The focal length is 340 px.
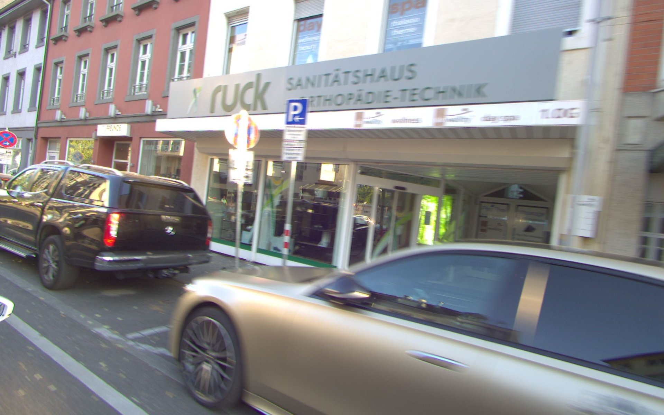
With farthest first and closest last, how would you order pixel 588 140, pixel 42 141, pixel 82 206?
pixel 42 141
pixel 82 206
pixel 588 140

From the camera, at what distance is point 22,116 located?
17382 mm

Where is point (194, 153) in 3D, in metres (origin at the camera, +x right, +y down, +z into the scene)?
(-4.01, -1.76, 9.87)

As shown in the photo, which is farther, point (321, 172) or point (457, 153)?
point (321, 172)

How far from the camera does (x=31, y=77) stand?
17095 mm

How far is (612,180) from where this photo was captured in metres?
4.82

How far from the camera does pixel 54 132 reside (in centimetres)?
1520

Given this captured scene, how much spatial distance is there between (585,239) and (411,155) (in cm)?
287

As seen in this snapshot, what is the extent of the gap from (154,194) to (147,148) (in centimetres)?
806

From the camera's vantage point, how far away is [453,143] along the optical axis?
564 centimetres

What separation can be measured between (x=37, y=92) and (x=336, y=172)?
52.7 feet

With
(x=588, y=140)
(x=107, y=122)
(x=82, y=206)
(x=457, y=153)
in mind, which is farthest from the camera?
(x=107, y=122)

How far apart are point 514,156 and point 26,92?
74.3ft

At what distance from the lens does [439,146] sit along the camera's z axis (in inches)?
227

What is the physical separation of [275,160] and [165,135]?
10.4 ft

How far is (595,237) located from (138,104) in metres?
13.0

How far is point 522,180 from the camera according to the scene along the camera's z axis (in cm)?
623

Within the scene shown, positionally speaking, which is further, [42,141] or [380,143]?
[42,141]

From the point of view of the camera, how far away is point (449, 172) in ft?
20.9

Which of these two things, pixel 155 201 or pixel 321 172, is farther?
pixel 321 172

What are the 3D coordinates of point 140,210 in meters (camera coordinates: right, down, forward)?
(-2.61, -0.09, 4.61)

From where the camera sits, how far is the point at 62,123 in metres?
14.7

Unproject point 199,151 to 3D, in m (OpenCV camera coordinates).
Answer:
(-3.57, -1.69, 9.10)
